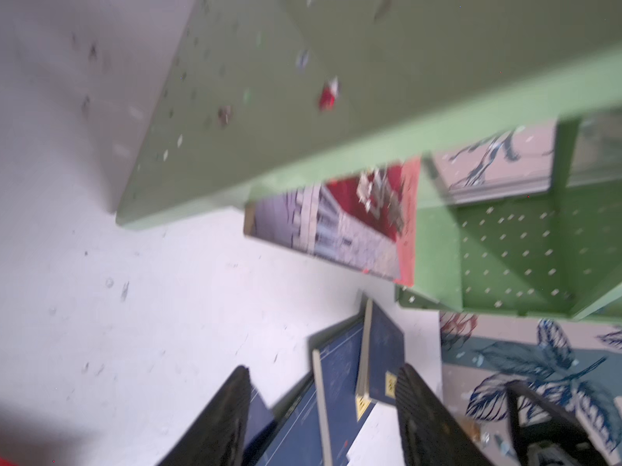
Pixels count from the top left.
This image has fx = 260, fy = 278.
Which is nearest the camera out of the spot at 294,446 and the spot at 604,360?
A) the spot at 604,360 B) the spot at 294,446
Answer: B
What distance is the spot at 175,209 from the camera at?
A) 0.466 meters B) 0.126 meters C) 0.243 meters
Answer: B
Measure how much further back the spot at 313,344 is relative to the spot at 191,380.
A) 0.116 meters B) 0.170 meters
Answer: A
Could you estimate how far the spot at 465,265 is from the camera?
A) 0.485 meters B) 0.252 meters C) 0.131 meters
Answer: A
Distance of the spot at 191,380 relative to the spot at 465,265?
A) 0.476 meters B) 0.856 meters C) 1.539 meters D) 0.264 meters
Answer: A
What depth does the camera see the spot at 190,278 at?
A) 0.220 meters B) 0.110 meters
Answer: A
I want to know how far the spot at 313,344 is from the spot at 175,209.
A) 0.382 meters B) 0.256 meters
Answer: B
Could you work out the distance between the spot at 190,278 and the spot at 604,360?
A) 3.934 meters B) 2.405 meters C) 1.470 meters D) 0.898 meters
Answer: D
